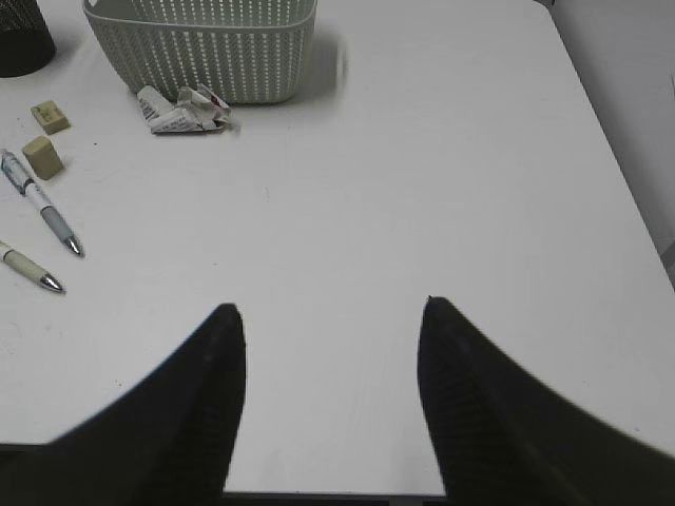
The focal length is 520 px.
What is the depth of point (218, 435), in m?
0.096
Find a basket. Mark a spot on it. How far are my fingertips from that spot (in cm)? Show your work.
Where the fingertips would meet: pixel (334, 342), depth ~ 12.1 cm
Basket: pixel (199, 47), depth ~ 46.1 cm
Forward = object depth - fingertip depth = 46.1 - 12.1 = 34.0 cm
Right of the fingertips ~ -12.3 cm
Down from the fingertips ~ -19.0 cm
Straight-line distance = sqrt(forward**2 + right**2 + down**2) = sqrt(34.0**2 + (-12.3)**2 + (-19.0)**2) = 40.8 cm
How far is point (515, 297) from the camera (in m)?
0.391
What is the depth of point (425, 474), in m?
0.312
